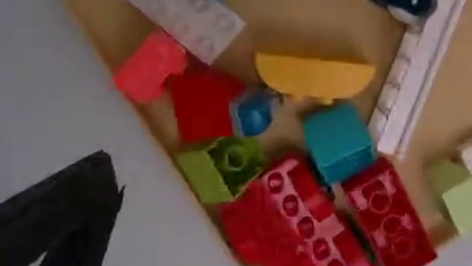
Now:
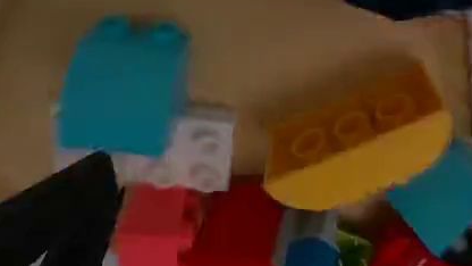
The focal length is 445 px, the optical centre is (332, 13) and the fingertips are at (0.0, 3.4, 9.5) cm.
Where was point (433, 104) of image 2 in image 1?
[364, 62]
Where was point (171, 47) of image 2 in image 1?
out of view
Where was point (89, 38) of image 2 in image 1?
out of view
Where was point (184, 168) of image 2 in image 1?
[196, 34]
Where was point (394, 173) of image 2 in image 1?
[325, 90]
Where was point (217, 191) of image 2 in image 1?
[203, 63]
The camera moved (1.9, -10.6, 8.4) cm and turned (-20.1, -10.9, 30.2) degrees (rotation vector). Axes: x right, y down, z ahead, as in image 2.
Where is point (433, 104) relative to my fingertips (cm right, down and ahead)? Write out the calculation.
Same point in image 1: (364, 62)
Lens distortion: small
With the camera's turn undone = (364, 62) rotated by (20.1, 10.9, -30.2) degrees = (430, -138)
Disparity in y = -138 - 104 = -242 px
Pixels from centre = -138 - 13 = -151 px
Depth = (focal length × move down - pixels from centre × move ahead) / disparity = (445 × (-10.6) - (-151) × 8.4) / (-242) = (-4717 - (-1268.4)) / (-242) = -3448.6 / (-242) = 14.3 cm
Right of the camera = (x - centre x) × depth / focal length = (433 - 332) × 14.3 / 445 = 3.2 cm
Down from the camera = (y - centre y) × depth / focal length = (104 - 13) × 14.3 / 445 = 2.9 cm
Offset = (right, down, depth) - fingertips = (3.2, 2.9, 14.3) - (0.0, 3.4, 9.5) = (3.2, -0.5, 4.8) cm
Between the fingers? no
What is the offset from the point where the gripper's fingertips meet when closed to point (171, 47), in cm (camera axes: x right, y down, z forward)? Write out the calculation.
Same point in image 1: out of view, so can't triangulate
Depth by eye ≈ 14.5 cm
Right of the camera = (x - centre x) × depth / focal length = (171 - 332) × 14.5 / 445 = -5.2 cm
Down from the camera = (y - centre y) × depth / focal length = (47 - 13) × 14.5 / 445 = 1.1 cm
Offset = (right, down, depth) - fingertips = (-5.2, 1.1, 14.5) - (0.0, 3.4, 9.5) = (-5.2, -2.3, 5.0) cm
Between the fingers? no
